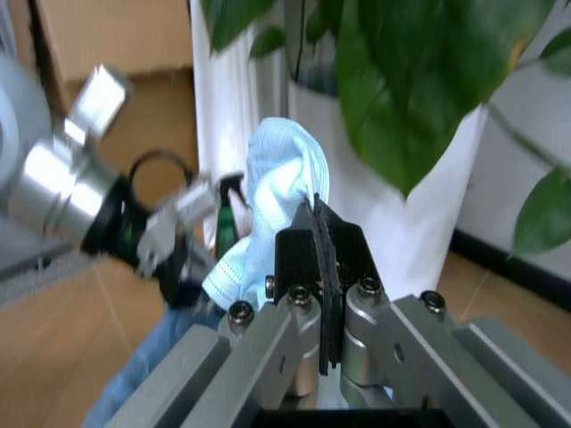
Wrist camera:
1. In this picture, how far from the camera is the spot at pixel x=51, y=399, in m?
0.572 m
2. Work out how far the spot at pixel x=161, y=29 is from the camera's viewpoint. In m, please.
0.756 m
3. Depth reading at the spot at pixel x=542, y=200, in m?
0.317 m
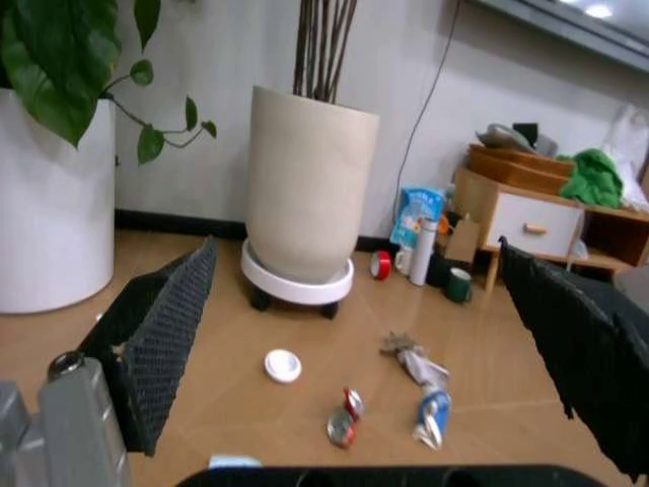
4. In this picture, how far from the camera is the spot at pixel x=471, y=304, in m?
1.400 m
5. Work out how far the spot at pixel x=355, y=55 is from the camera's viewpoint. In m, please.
1.386 m
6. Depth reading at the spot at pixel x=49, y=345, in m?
0.763 m
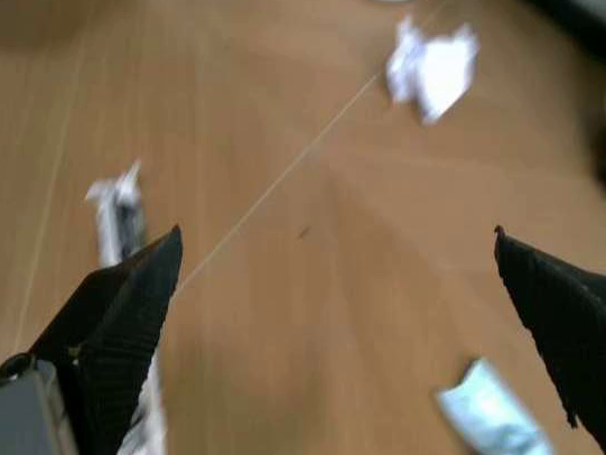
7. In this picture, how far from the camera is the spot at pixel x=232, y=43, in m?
0.525 m
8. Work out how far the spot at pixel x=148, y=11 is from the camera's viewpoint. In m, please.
0.504 m
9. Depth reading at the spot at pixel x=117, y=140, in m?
0.393 m
